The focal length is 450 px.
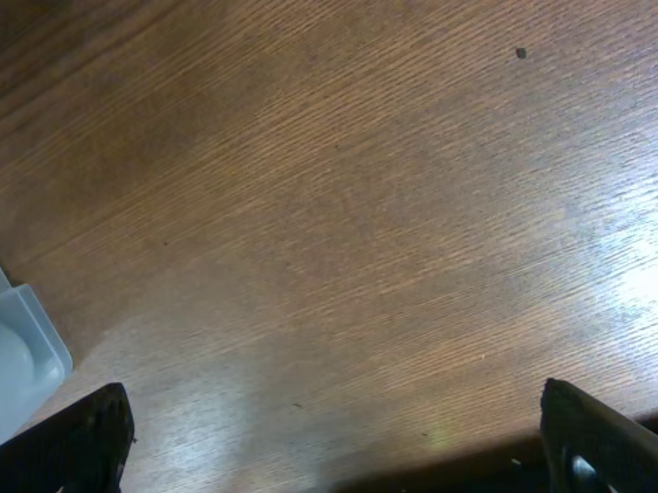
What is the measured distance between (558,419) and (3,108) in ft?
1.006

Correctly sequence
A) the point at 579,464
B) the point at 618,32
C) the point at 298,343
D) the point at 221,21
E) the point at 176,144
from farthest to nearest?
the point at 298,343 → the point at 176,144 → the point at 221,21 → the point at 618,32 → the point at 579,464

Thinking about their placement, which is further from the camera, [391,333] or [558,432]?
[391,333]

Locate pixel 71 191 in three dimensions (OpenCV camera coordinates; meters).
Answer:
(-0.153, -0.033, 0.262)

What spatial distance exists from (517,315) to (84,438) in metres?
0.221

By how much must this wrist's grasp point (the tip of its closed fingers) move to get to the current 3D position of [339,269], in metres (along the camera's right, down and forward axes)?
(0.007, -0.022, 0.156)

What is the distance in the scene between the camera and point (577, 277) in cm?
23.2

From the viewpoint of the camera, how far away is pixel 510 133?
0.703 feet

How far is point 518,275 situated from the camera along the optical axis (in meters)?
0.236

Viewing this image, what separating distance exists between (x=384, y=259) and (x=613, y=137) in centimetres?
12.4

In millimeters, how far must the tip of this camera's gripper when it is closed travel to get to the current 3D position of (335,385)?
190

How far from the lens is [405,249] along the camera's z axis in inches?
9.52

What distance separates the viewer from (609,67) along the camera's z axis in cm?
19.9

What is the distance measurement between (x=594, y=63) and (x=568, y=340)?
142mm

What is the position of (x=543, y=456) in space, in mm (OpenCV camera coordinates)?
(130, 128, 269)

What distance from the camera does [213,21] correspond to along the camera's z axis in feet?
0.718

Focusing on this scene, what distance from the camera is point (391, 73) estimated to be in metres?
0.214

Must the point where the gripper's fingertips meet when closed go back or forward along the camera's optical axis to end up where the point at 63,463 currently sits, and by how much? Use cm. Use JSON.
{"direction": "back", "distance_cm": 2.1}

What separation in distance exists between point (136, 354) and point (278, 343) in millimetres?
100

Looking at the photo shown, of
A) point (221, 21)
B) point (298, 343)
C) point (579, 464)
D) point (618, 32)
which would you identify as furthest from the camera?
point (298, 343)

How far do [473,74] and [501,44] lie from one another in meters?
0.017

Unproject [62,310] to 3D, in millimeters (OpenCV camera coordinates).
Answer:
(-177, 42, 292)

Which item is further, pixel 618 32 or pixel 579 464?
pixel 618 32

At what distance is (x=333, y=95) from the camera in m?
0.221

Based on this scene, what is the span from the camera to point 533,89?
206mm

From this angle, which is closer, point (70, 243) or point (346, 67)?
point (346, 67)

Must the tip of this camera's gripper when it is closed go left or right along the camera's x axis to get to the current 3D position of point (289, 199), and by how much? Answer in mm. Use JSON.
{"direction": "left", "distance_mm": 21}
